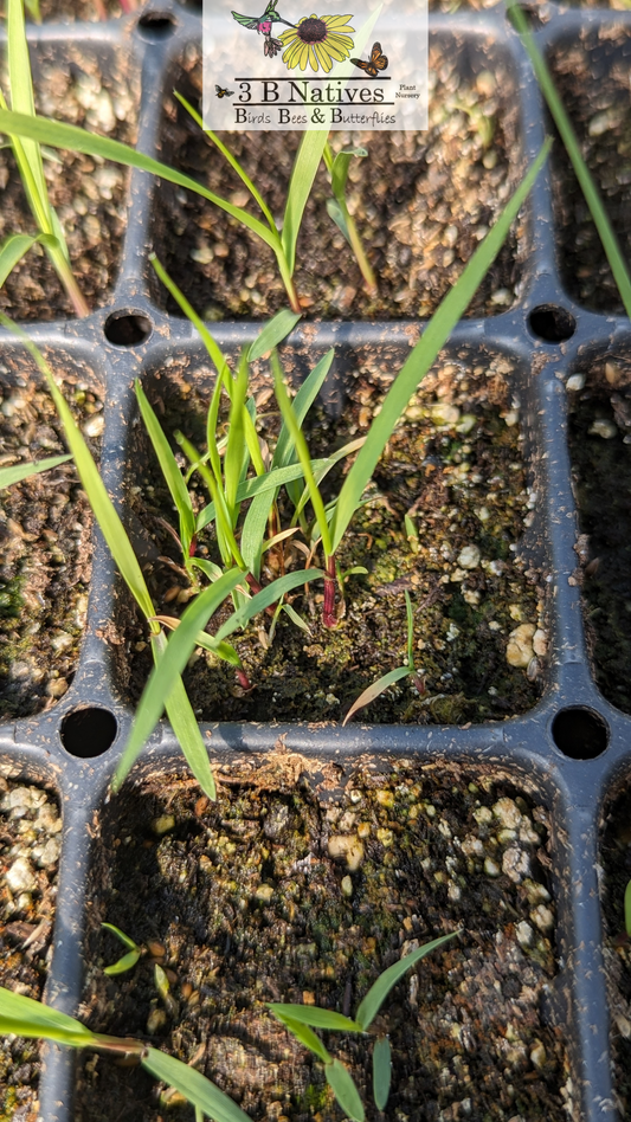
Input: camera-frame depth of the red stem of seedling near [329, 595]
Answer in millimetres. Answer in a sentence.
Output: The distance between the lens and the red stem of seedling near [329, 595] is 117 millimetres.
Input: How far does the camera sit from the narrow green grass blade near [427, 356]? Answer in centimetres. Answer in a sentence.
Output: In camera coordinates, the narrow green grass blade near [427, 356] has a depth of 8.3 centimetres.
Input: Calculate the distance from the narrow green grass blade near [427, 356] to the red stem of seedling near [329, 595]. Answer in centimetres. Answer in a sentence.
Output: A straight line from the narrow green grass blade near [427, 356] to the red stem of seedling near [329, 595] would be 4.1 centimetres long.
